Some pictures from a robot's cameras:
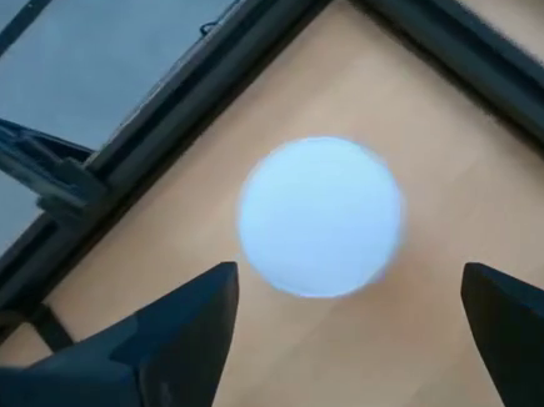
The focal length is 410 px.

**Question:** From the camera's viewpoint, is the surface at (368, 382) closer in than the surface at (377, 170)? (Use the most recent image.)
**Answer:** no

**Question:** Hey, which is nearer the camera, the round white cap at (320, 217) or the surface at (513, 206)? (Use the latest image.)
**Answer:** the round white cap at (320, 217)

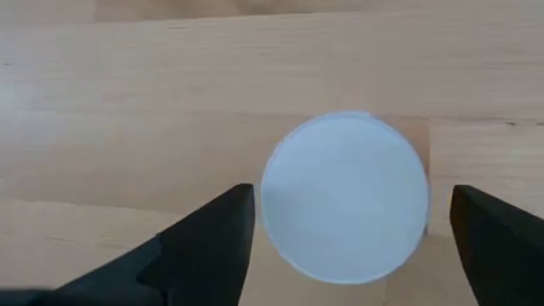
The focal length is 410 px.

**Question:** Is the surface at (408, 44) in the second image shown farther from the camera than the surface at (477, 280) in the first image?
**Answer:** yes

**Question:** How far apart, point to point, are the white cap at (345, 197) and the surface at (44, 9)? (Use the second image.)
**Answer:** about 21.3cm

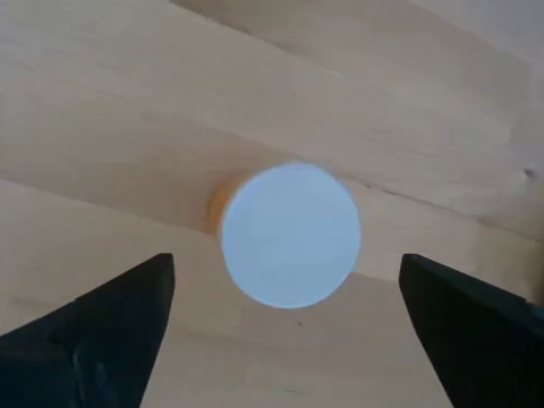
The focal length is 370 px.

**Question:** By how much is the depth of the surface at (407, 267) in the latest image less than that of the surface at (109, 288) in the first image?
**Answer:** 10.0cm

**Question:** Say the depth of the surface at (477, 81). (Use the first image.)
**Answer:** about 14.6cm

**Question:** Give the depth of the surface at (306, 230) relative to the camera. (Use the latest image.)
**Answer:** about 11.4cm

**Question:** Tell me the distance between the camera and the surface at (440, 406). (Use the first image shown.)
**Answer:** about 15.1cm

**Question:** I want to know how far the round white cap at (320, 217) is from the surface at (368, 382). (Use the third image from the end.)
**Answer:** about 9.1cm

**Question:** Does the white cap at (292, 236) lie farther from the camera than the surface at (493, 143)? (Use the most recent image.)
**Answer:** no

